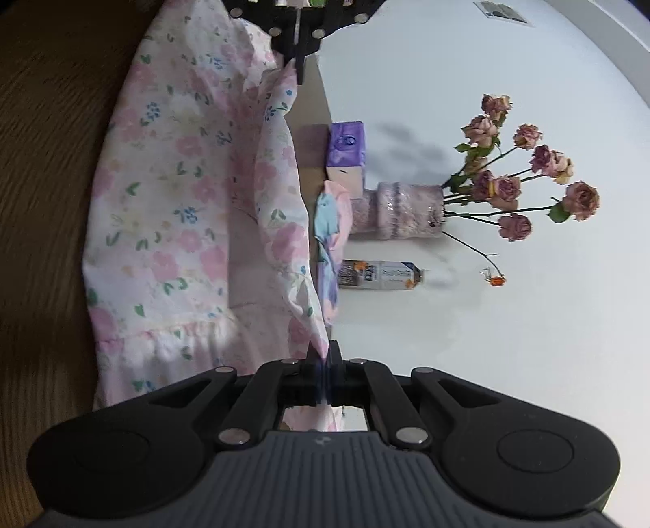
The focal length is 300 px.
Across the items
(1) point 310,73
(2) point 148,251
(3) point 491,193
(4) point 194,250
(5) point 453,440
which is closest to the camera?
(5) point 453,440

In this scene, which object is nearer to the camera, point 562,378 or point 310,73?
point 310,73

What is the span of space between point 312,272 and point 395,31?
145.5 centimetres

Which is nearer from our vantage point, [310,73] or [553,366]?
[310,73]

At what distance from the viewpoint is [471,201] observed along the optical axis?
57.6 centimetres

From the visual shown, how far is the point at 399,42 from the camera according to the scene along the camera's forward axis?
108.7 cm

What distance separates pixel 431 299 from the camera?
66.6 centimetres

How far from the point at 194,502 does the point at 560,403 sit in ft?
2.615

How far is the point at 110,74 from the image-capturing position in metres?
0.089

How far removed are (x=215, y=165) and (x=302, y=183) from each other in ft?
0.786

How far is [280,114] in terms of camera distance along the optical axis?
14.7 cm

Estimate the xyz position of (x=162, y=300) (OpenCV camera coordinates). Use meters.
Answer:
(-0.083, 0.013, 0.140)

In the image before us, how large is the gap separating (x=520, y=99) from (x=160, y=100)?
4.206 ft

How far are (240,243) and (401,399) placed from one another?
0.524 feet

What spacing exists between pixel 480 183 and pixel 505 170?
31.2cm

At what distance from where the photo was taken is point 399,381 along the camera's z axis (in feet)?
0.294

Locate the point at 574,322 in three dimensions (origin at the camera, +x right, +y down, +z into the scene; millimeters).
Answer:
(631, 119, 568)

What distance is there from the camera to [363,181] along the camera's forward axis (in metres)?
0.566

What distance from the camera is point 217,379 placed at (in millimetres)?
81

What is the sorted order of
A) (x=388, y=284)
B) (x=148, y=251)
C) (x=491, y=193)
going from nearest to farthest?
(x=148, y=251) < (x=491, y=193) < (x=388, y=284)

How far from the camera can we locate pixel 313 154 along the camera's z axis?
1.518 ft

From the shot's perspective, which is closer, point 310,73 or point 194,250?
point 194,250

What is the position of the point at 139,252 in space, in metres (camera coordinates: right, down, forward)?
(-0.087, -0.011, 0.124)
